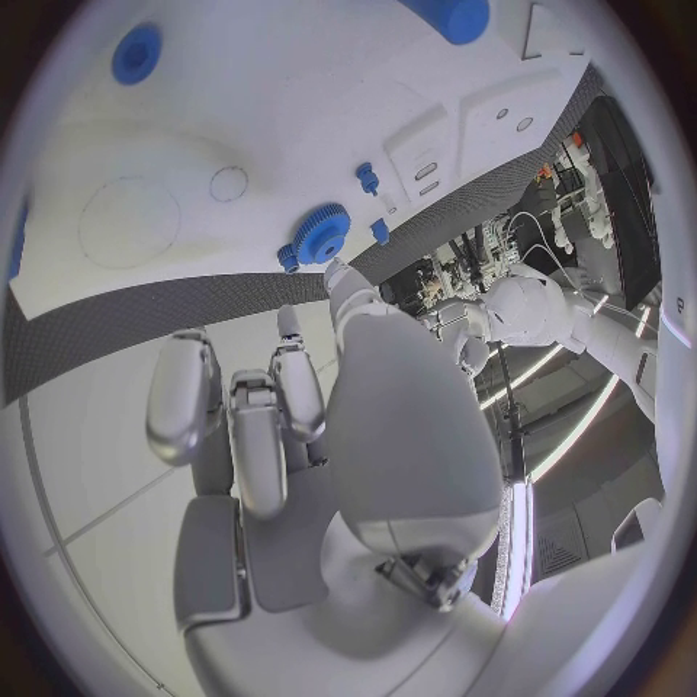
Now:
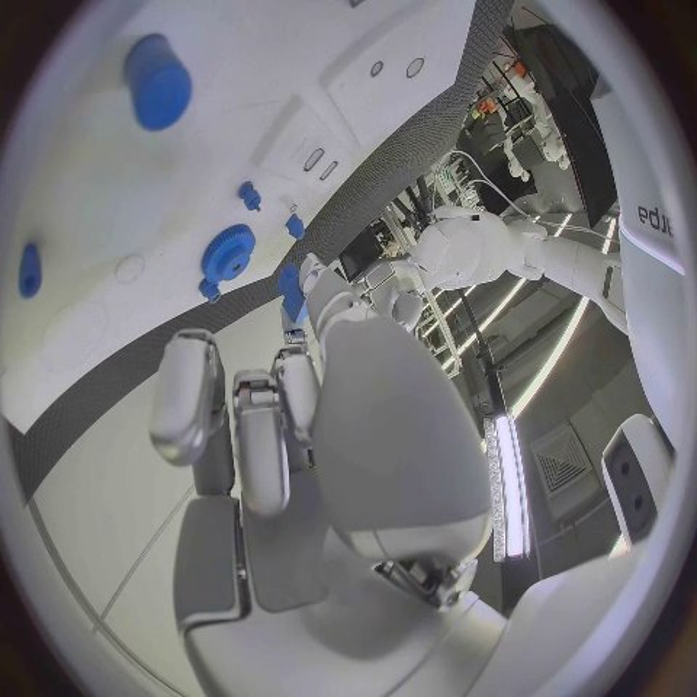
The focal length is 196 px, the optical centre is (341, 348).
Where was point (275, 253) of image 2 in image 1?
[352, 249]
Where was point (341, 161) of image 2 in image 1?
[441, 183]
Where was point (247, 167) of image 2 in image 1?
[377, 148]
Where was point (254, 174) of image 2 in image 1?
[379, 159]
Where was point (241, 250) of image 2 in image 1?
[337, 232]
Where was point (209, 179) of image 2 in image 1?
[346, 138]
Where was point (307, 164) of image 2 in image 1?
[419, 173]
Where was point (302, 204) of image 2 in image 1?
[393, 211]
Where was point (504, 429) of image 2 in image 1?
[520, 494]
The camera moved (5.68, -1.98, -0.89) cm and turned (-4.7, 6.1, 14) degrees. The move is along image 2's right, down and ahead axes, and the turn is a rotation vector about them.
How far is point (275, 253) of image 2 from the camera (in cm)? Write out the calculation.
In image 1: (352, 249)
Lens distortion: too large to triangulate
Depth by eye: about 29.5 cm
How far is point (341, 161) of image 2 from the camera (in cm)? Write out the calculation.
In image 1: (441, 183)
Lens distortion: too large to triangulate
Depth by eye: about 19.0 cm
